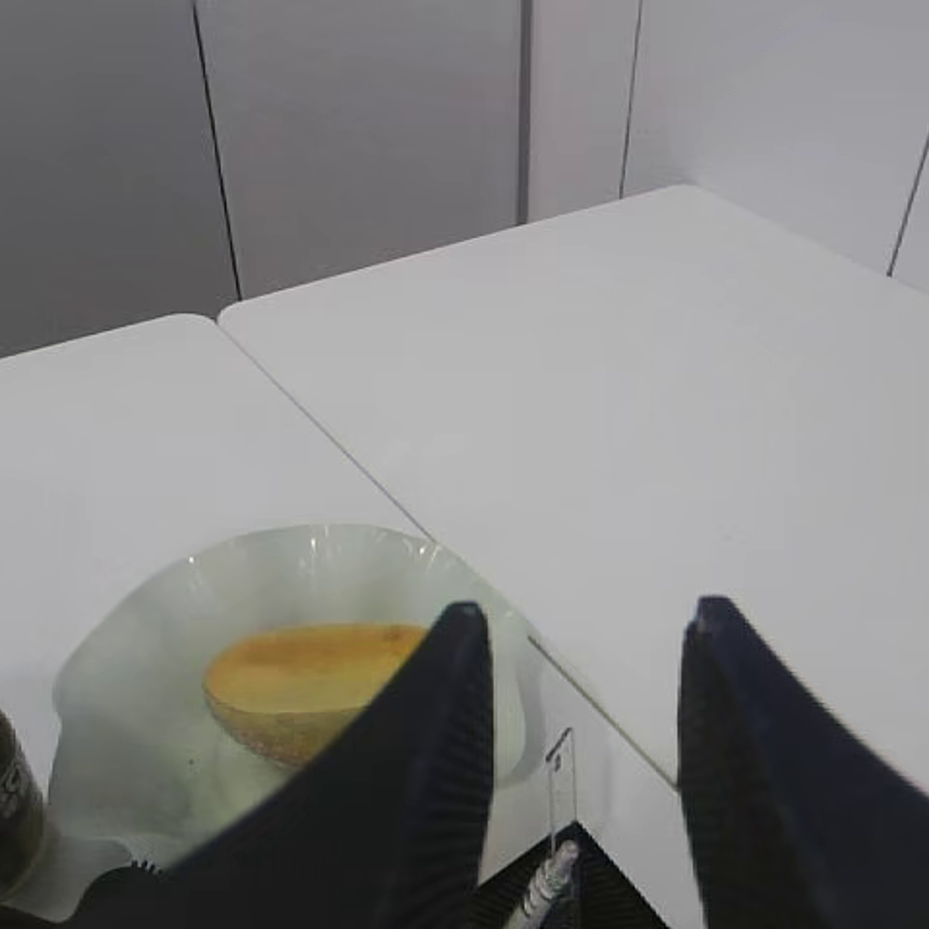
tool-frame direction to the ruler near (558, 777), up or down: down
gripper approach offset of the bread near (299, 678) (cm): 26.1
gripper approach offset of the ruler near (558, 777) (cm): 27.1
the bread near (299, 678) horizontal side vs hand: left
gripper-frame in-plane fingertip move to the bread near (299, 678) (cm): 12.9 left / 21.8 down
